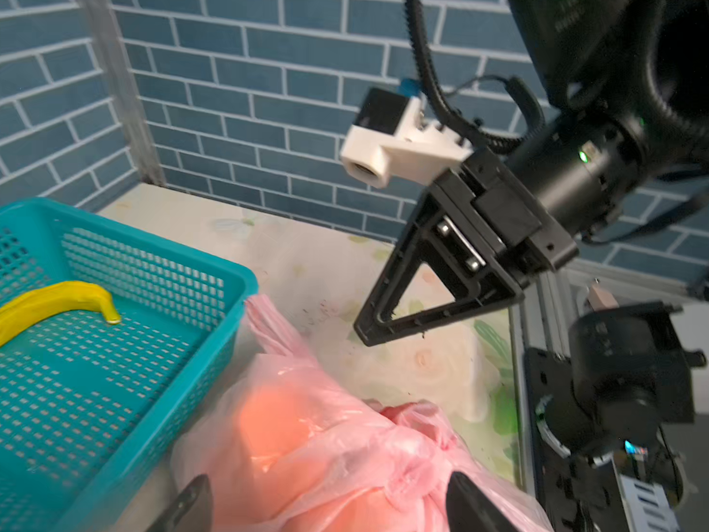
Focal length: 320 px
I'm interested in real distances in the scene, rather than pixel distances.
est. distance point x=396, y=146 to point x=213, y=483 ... 9 inches
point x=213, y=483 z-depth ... 8 inches
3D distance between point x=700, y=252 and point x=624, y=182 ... 21 inches
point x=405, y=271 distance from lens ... 7 inches
